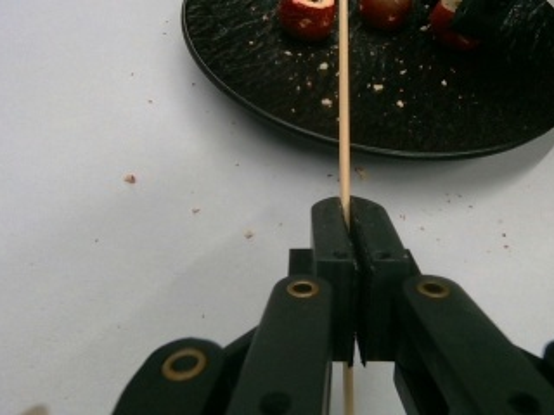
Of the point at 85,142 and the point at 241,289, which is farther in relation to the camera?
the point at 85,142

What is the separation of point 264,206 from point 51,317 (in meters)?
0.082

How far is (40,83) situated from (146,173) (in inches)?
3.26

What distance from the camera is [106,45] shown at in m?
0.211

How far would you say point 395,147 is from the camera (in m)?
0.143

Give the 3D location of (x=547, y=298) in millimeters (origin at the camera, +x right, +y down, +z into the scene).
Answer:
(102, 34, 133)

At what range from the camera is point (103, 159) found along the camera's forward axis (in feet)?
0.547

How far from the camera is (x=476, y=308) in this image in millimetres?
62

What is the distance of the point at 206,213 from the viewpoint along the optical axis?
152 mm

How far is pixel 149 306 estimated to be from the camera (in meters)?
0.132

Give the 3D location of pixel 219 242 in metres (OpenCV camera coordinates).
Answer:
(-0.022, 0.014, 0.145)

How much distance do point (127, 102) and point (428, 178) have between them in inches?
5.77

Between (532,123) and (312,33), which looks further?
(312,33)

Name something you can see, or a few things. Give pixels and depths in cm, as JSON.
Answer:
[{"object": "black plate", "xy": [476, 104], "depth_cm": 17.2}]

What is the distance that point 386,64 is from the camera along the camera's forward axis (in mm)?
194

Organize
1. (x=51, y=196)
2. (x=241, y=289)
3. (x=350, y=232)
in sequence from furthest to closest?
(x=51, y=196) > (x=241, y=289) > (x=350, y=232)

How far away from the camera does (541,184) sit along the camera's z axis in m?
0.163

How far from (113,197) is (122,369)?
67mm
